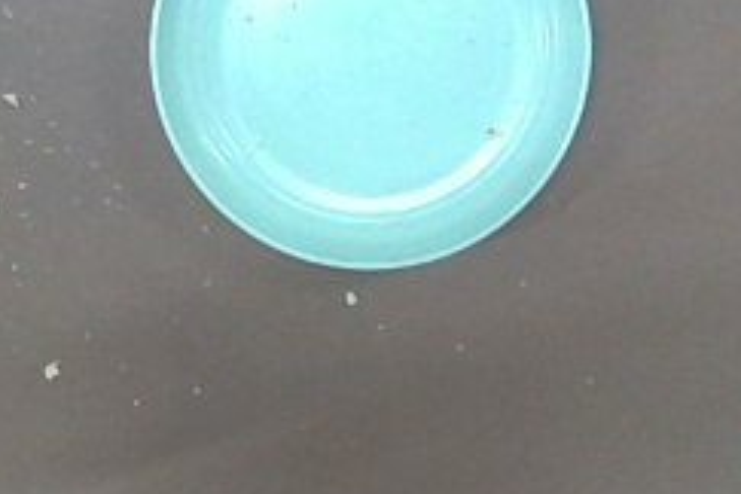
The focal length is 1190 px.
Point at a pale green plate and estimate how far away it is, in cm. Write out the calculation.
Location: (370, 50)
Opposite edges: (147, 48), (593, 48)
Size in the image = 593 − 147 = 446 px
Physical size ≈ 20.1 cm
Depth = focal length × physical size / size in the image = 1190 × 20.1 / 446 = 53.6 cm
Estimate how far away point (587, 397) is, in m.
0.577
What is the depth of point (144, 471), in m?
0.585
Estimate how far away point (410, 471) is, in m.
0.583
